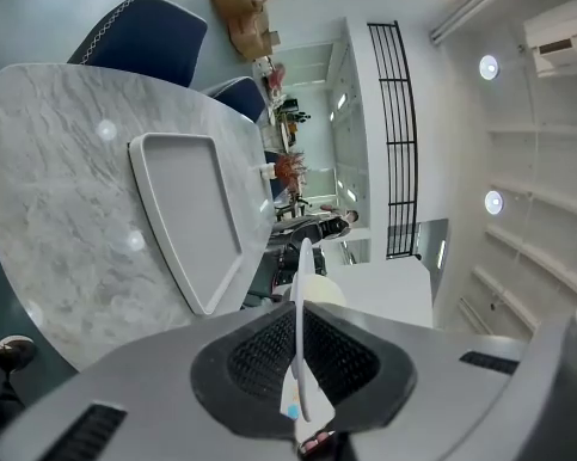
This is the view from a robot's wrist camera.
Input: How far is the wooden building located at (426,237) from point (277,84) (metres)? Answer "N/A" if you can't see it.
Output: N/A
Input: Pick the nearer of point (353,314) and point (429,226).
Output: point (353,314)
Input: Can you see whether point (184,186) or point (353,80) is farther from the camera?
Output: point (353,80)
Input: At which pixel can you see the tray, and how far away, in metres? Answer "N/A" if you can't see it.
Output: (191,216), 0.4 m
